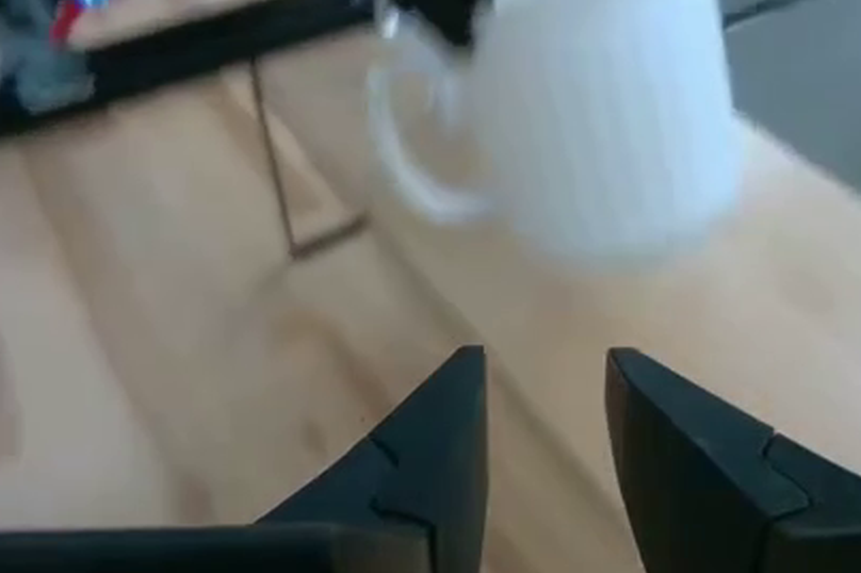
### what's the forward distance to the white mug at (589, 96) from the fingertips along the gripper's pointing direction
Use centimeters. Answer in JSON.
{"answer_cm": 9.3}

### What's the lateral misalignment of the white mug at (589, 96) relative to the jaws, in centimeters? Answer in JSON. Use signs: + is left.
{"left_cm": -1.4}

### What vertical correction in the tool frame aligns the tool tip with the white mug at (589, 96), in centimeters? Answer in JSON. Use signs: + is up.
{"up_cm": 3.1}

